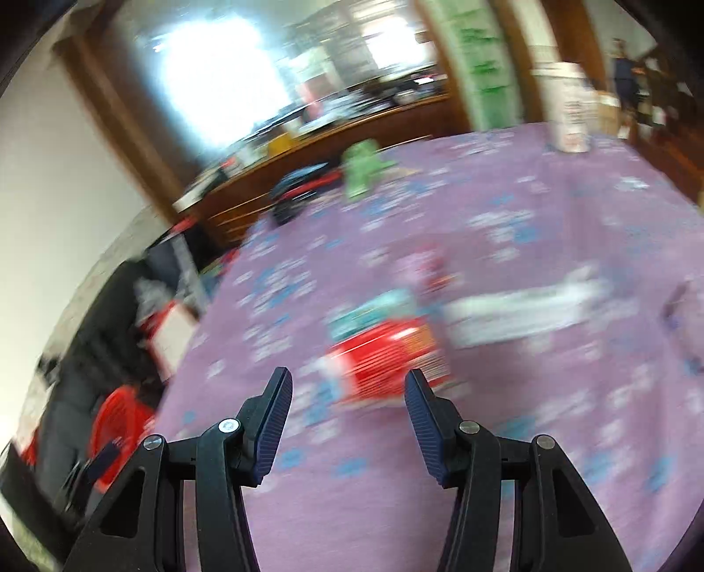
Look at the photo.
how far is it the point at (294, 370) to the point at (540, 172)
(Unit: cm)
approx 46.4 cm
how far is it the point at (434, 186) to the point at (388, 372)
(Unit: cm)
approx 33.0 cm
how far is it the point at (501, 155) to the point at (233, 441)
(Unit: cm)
approx 55.5 cm
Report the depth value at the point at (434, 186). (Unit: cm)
I'd say 40.1 cm.
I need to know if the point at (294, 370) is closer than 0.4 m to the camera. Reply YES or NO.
YES
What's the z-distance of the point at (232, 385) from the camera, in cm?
Approximately 30.0 cm.
